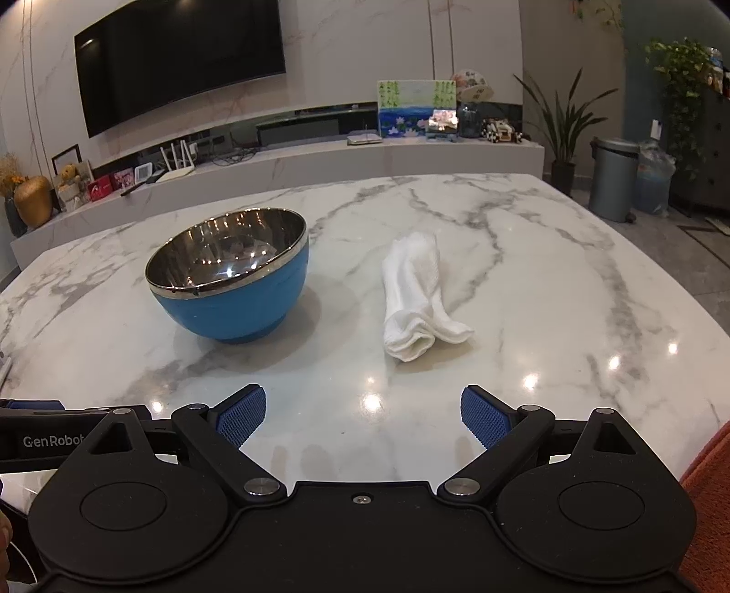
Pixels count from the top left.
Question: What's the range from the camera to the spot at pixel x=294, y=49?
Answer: 128.0 cm

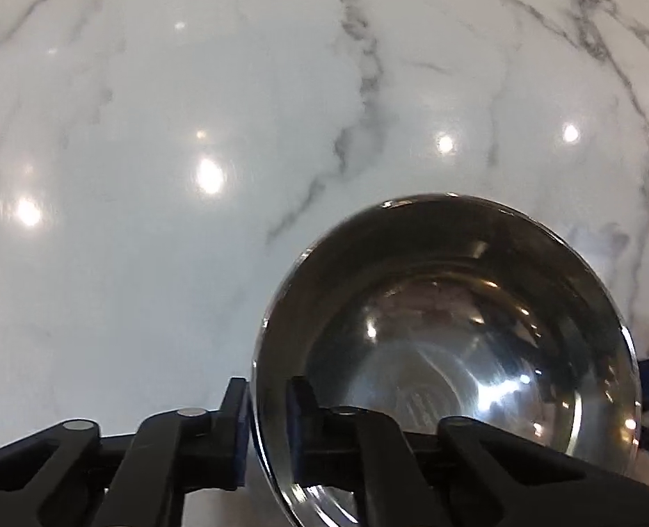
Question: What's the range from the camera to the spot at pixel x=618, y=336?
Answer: 16.0 cm

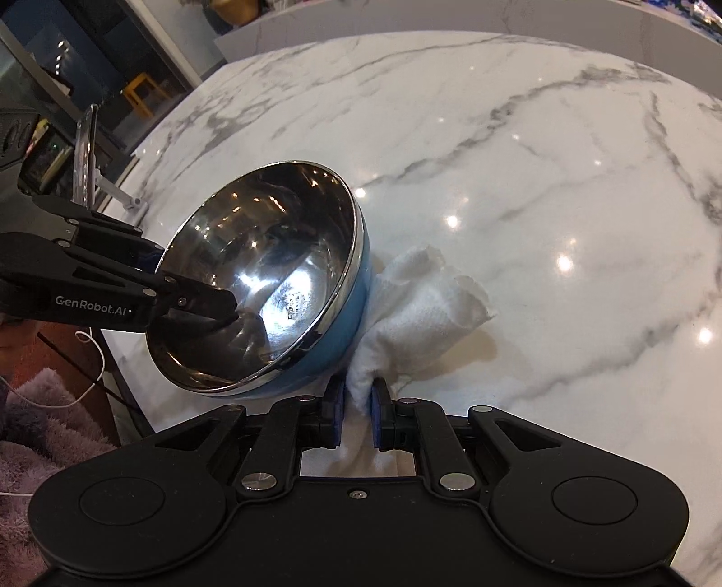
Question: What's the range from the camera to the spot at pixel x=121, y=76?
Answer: 200.3 cm

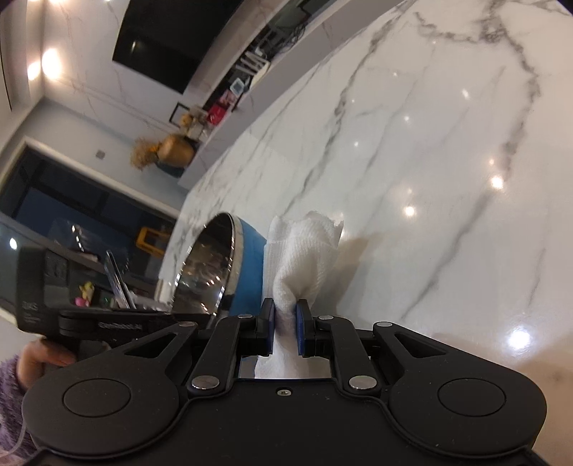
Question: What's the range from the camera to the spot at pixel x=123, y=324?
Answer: 17.3 cm

